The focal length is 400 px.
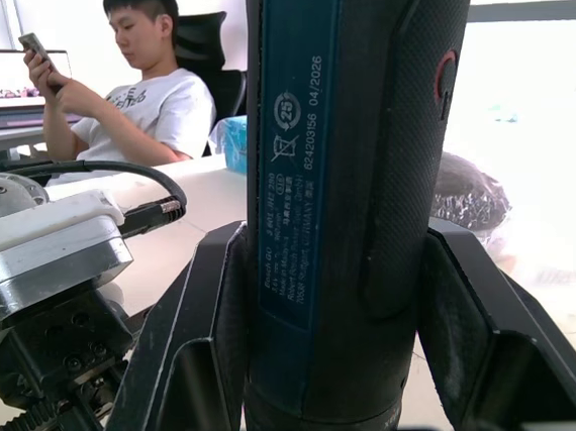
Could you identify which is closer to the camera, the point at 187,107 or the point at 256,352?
the point at 256,352

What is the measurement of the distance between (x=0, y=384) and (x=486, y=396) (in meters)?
0.160

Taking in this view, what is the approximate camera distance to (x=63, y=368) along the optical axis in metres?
0.133

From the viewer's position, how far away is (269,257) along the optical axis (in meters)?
0.071

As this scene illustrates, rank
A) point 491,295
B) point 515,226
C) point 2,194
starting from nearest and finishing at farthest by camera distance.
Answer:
point 491,295 < point 2,194 < point 515,226

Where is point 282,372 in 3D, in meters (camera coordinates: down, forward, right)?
(0.031, 0.078, -0.001)

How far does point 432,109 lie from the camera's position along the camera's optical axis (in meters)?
0.061

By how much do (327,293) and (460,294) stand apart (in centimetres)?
2.2

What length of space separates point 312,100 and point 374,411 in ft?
0.210

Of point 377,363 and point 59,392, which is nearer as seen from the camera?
point 377,363

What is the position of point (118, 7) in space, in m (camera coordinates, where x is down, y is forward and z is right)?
(-0.579, 1.084, -0.471)

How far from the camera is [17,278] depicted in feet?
0.353

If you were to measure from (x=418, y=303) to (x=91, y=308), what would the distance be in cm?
12.3

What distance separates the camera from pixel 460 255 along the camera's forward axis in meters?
0.070

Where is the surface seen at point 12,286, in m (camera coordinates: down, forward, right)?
(0.020, 0.107, -0.076)

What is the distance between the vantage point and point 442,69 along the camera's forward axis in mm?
60

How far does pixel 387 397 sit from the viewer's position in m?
0.082

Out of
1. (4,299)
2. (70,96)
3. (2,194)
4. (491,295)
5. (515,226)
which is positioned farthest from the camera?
(70,96)

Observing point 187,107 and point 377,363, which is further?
point 187,107

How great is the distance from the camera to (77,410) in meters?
0.138

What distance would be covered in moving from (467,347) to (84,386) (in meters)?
0.134

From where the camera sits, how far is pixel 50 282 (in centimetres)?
11.1

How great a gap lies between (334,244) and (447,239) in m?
0.024
